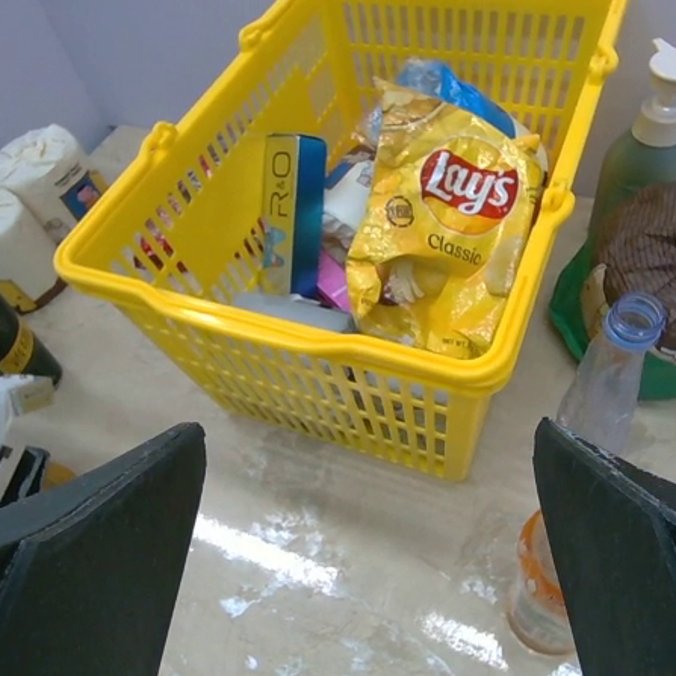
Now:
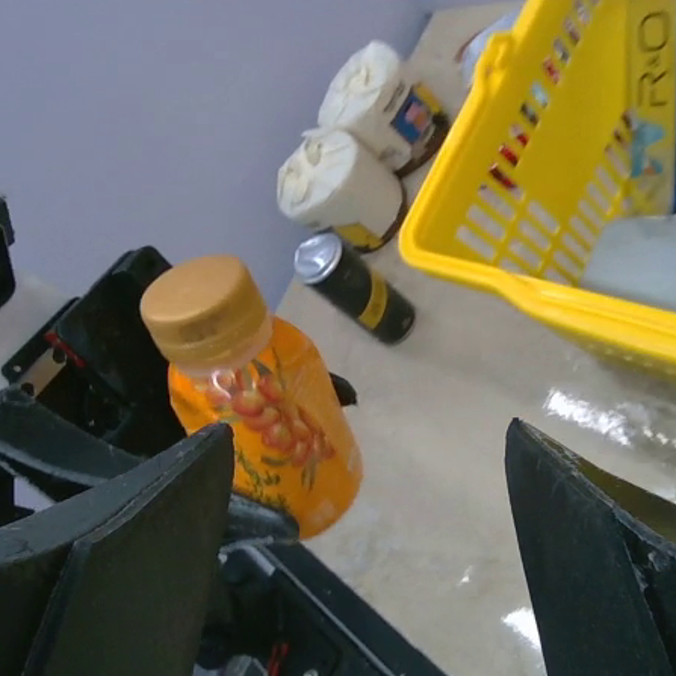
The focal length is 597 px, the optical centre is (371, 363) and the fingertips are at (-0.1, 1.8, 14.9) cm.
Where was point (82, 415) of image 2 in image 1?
out of view
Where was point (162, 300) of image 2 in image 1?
out of view
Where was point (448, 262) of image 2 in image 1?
[101, 275]
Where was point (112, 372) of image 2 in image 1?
out of view
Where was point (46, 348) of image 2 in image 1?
out of view
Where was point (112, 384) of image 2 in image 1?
out of view
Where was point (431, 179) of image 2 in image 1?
[92, 213]
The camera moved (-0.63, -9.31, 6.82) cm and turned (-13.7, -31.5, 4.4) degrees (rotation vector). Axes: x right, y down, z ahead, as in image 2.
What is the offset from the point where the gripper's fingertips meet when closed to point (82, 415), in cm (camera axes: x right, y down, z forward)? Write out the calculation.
Match in image 1: out of view, so can't triangulate
Depth by eye ≈ 26.1 cm
Right of the camera ≈ -12.8 cm
Down from the camera ≈ 2.3 cm
From the fingertips = (right, down, depth) − fingertips = (-12.8, 2.3, 26.1) − (-0.1, 1.8, 14.9) = (-12.7, 0.5, 11.2) cm
Would the fingertips close on that exact spot? no
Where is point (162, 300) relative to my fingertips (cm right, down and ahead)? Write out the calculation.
Match in image 1: out of view, so can't triangulate
Depth by eye ≈ 20.2 cm
Right of the camera = (x − centre x) × depth / focal length = (162 − 371) × 20.2 / 597 = -7.1 cm
Down from the camera = (y − centre y) × depth / focal length = (300 − 363) × 20.2 / 597 = -2.1 cm
From the fingertips = (right, down, depth) − fingertips = (-7.1, -2.1, 20.2) − (-0.1, 1.8, 14.9) = (-7.0, -3.9, 5.3) cm
Would the fingertips close on that exact spot? no
